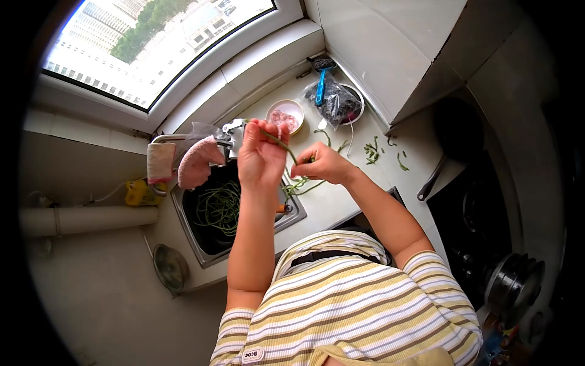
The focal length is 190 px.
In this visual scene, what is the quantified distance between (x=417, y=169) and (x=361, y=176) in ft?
1.30

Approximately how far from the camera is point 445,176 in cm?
54.9

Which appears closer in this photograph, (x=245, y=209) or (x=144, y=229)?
(x=245, y=209)

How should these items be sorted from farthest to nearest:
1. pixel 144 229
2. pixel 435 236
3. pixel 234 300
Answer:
1. pixel 144 229
2. pixel 435 236
3. pixel 234 300

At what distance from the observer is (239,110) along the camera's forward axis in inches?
28.01

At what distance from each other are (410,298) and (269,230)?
9.65 inches

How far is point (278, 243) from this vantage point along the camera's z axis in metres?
0.65

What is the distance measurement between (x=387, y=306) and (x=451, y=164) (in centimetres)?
64.2

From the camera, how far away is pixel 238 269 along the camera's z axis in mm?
297

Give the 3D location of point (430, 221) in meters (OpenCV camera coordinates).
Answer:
(0.481, 0.131, 0.567)

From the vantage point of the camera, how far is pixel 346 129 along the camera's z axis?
0.62 meters

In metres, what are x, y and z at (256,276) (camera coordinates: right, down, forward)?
(-0.081, 0.160, 0.301)

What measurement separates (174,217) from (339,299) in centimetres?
91.3

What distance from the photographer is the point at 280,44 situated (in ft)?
1.71

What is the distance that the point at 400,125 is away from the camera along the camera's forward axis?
1.973 ft

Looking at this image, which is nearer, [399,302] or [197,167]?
[399,302]

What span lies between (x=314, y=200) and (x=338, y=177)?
317mm

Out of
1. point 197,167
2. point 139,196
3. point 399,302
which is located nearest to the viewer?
point 399,302

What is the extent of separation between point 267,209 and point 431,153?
2.074 ft

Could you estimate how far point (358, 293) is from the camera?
8.21 inches

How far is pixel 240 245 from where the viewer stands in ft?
1.00

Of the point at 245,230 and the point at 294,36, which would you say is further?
the point at 294,36

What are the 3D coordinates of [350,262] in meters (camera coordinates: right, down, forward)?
(0.073, 0.114, 0.257)
